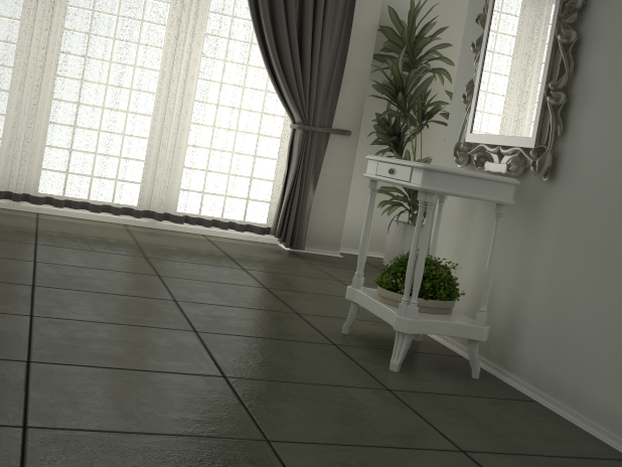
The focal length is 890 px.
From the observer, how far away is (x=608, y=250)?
306 centimetres

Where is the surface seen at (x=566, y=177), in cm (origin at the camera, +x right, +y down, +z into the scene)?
(98, -21, 336)

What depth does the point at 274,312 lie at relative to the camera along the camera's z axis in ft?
13.8

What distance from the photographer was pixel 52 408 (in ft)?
7.85

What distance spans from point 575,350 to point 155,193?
392 cm

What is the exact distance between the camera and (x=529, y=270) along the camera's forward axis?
3524mm

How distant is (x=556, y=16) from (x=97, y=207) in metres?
3.78

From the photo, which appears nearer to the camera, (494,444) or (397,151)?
(494,444)

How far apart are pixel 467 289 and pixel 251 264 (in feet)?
6.57

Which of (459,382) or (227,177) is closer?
(459,382)

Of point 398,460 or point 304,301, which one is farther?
point 304,301

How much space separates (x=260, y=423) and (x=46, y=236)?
10.8 ft

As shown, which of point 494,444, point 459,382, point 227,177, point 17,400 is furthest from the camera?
point 227,177

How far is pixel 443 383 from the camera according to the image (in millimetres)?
3351

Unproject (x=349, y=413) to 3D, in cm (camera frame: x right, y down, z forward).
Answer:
(12, 55, 278)

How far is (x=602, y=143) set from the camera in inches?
124

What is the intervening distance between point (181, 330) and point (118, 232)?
2.75 m

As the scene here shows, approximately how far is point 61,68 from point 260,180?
160 cm

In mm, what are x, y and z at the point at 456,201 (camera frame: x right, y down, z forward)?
(694, -152, 4214)

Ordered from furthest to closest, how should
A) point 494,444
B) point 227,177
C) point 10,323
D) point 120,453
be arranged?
point 227,177 > point 10,323 > point 494,444 > point 120,453

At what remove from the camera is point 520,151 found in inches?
142

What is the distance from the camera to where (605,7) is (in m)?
3.24

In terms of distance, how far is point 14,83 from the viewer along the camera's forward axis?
6060 mm
